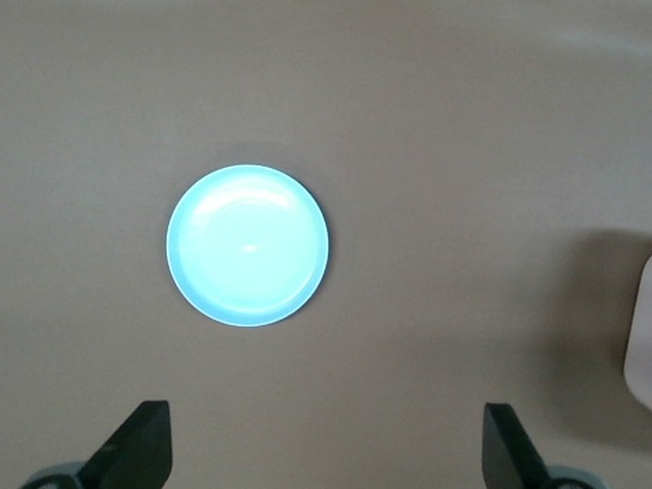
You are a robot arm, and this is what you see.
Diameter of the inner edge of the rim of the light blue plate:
172mm
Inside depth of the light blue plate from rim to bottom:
12mm
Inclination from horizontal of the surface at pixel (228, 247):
1 deg
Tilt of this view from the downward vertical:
4 deg
